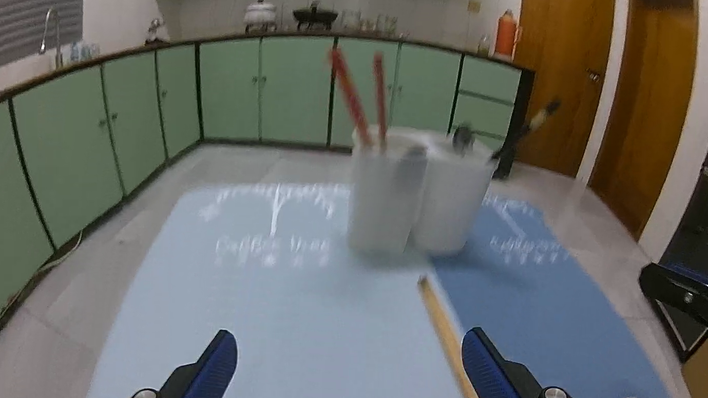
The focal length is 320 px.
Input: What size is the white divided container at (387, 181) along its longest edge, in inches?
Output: 5.5 inches
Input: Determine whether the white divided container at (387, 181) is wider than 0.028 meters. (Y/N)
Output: Y
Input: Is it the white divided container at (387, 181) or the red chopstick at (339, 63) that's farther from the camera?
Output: The white divided container
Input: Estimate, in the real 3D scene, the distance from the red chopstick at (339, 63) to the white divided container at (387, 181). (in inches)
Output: 4.9 inches
